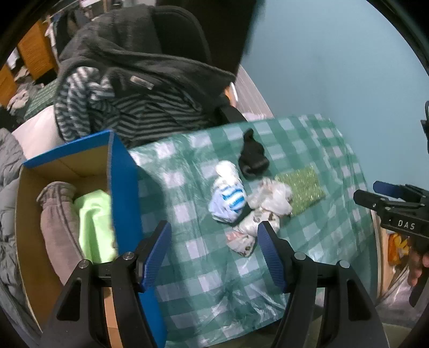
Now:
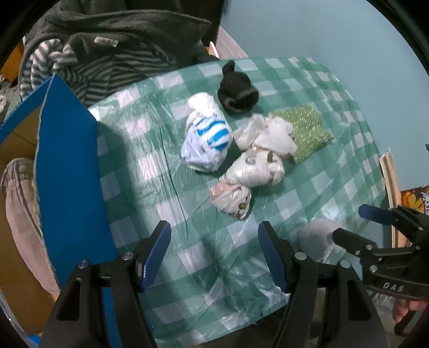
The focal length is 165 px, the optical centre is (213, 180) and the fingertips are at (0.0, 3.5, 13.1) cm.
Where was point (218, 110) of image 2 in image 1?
[238, 178]
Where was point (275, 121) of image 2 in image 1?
[278, 188]
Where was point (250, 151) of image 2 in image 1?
[257, 211]
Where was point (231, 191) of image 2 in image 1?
[241, 238]
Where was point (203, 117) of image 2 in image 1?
[227, 185]
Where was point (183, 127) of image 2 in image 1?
[210, 185]
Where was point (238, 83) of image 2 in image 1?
[254, 155]
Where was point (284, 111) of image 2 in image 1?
[288, 174]
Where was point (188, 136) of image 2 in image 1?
[215, 197]
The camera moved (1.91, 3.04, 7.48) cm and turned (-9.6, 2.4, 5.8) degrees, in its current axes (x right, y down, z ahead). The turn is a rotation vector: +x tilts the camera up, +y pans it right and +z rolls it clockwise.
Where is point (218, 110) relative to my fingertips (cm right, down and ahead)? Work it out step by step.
In image 1: (238, 178)
Lens distortion: too large to triangulate
Depth by eye: about 17.3 cm
Right of the camera: about 0.5 cm
Down from the camera: about -7.9 cm
From the fingertips = (right, down, depth) - fingertips = (0.5, -7.9, 17.3) - (0.0, 3.5, 13.1) = (0.5, -11.4, 4.2) cm
Between the fingers? no
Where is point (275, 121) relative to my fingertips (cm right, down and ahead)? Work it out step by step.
In image 1: (278, 188)
Lens distortion: too large to triangulate
Depth by eye: about 17.8 cm
Right of the camera: about 7.4 cm
Down from the camera: about -7.0 cm
From the fingertips = (right, down, depth) - fingertips = (7.4, -7.0, 17.8) - (0.0, 3.5, 13.1) = (7.4, -10.5, 4.7) cm
Between the fingers? no
